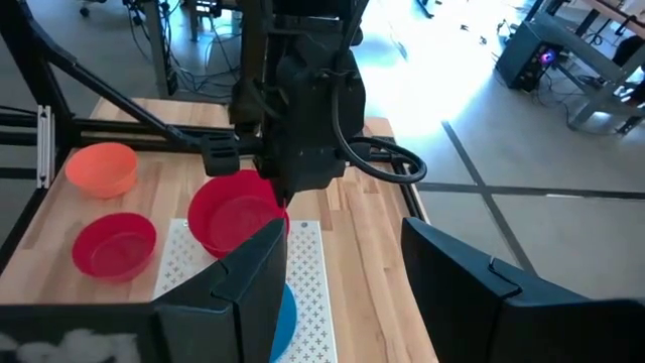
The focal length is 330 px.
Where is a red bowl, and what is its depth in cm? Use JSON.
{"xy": [113, 248], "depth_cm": 55.0}
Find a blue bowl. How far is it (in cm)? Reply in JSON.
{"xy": [285, 329], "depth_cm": 36.1}
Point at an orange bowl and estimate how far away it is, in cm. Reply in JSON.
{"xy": [102, 165], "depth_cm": 64.6}
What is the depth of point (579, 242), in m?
1.968
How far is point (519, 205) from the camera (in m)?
2.093
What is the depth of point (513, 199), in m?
2.120
